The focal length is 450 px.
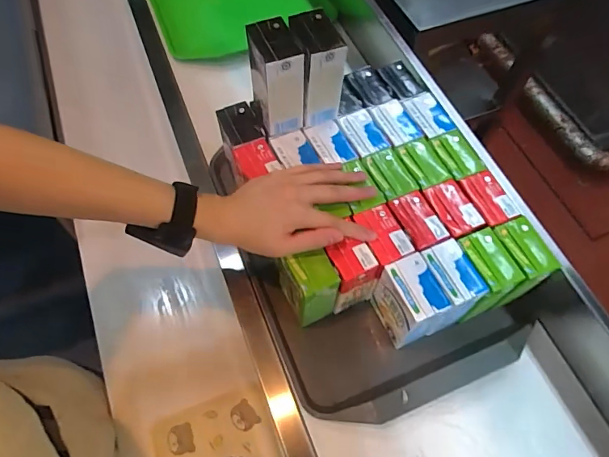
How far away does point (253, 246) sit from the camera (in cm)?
43.8

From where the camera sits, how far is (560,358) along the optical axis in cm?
51.4

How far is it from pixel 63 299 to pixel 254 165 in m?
0.585

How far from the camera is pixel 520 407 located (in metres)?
0.481

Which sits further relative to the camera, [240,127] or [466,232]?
[240,127]

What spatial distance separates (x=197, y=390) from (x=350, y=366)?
0.706 ft

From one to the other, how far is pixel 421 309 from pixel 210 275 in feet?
1.101

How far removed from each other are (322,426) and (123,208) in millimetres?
297

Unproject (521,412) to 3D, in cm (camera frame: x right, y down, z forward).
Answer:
(23.1, 19.7, 48.0)

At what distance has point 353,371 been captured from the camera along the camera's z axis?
495 millimetres

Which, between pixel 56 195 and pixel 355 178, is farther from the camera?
pixel 355 178

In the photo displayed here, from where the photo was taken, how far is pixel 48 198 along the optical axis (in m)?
0.382

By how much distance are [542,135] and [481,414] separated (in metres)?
1.098

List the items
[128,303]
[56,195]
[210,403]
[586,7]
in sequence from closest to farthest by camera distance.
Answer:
[56,195], [210,403], [128,303], [586,7]

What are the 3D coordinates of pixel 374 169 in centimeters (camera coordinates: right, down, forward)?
(7.7, -6.5, 49.6)

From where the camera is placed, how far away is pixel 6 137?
35.9cm

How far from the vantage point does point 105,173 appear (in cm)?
39.7

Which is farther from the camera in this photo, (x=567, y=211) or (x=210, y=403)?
(x=567, y=211)

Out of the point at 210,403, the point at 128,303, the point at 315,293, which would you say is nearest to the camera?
the point at 315,293

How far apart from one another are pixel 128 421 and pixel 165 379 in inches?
2.57

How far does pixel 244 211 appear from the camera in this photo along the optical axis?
0.432m

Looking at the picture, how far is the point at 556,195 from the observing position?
1372 millimetres

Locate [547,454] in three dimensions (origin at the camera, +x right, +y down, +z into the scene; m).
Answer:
(0.250, 0.233, 0.464)
